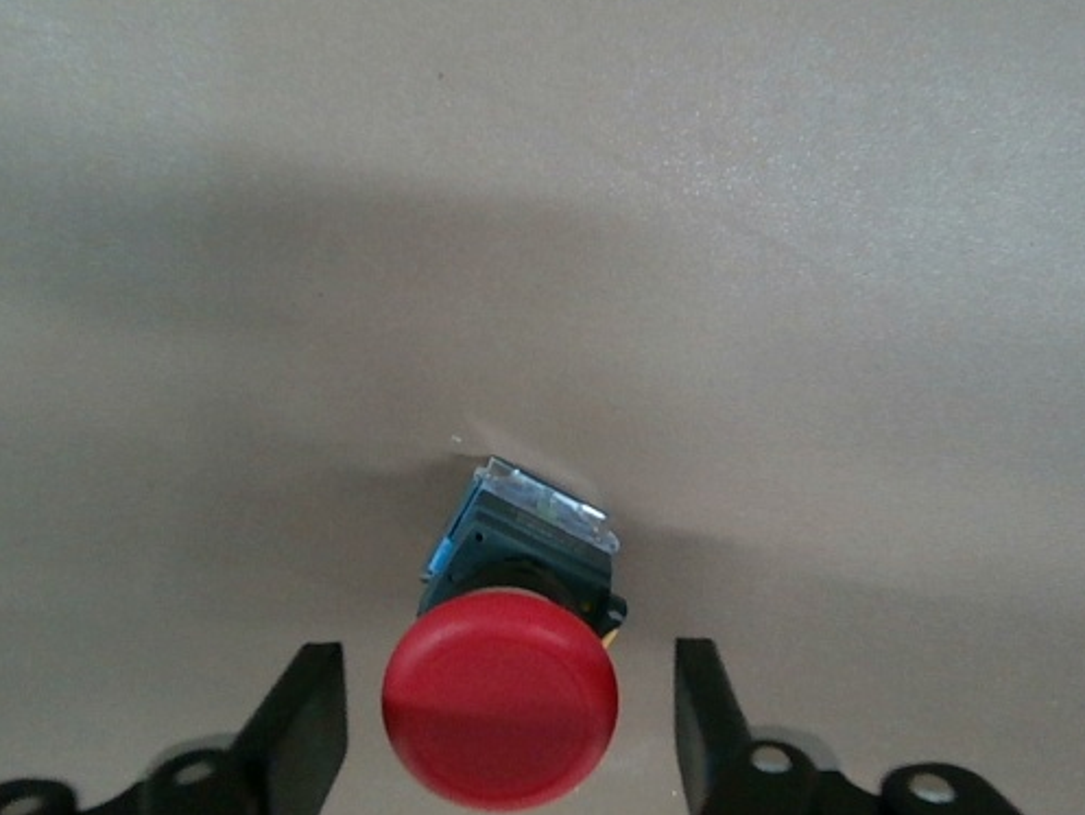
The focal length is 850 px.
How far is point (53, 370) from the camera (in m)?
0.201
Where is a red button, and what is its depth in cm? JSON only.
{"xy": [501, 695], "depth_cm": 13.4}
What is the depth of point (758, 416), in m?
0.202
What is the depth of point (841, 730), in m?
0.218
